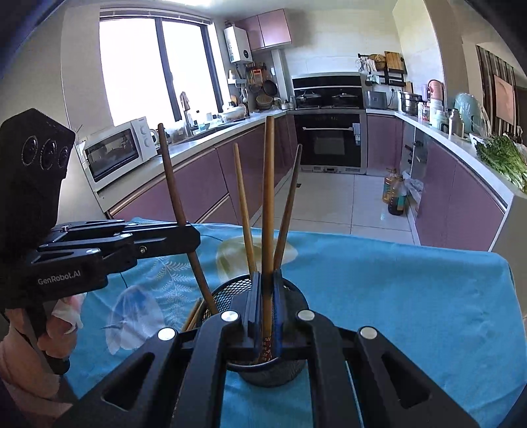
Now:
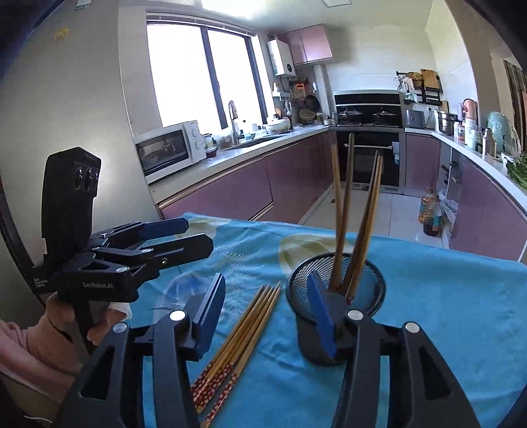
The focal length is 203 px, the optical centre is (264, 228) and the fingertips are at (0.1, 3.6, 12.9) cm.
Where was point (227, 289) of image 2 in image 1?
[167, 303]
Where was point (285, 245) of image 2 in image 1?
[223, 250]
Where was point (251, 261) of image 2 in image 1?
[190, 271]
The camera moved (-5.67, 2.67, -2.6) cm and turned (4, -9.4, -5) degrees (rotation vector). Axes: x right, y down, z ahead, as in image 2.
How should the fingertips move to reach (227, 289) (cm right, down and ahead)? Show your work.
Match in image 1: (167, 303)
Lens distortion: too large to triangulate
Estimated depth: about 31.4 cm
Right of the camera: about -6.0 cm
Down from the camera: about 9.9 cm
Offset = (right, down, depth) - fingertips = (-6.0, 9.9, 31.4) - (0.1, 3.6, 12.9) = (-6.1, 6.3, 18.5) cm
Between the fingers? no
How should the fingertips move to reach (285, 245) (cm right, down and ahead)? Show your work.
Match in image 1: (223, 250)
Lens distortion: small
With the camera's turn undone = (223, 250) rotated by (-4, 9.4, 5) degrees = (254, 262)
Shift in x = 254 - 285 = -31 px
Pixels from centre = 254 - 264 = -10 px
Depth = (focal length * move right - pixels from centre * move ahead) / shift = (203 * (-5.67) - (-10) * (-2.6)) / (-31) = (-1151.01 - 26) / (-31) = -1177.01 / (-31) = 38.0 cm
Right of the camera = (x - centre x) * depth / focal length = (285 - 264) * 38.0 / 203 = 3.9 cm
Down from the camera = (y - centre y) * depth / focal length = (245 - 228) * 38.0 / 203 = 3.2 cm
Offset = (right, down, depth) - fingertips = (3.9, 3.2, 38.0) - (0.1, 3.6, 12.9) = (3.8, -0.4, 25.1) cm
Between the fingers? no
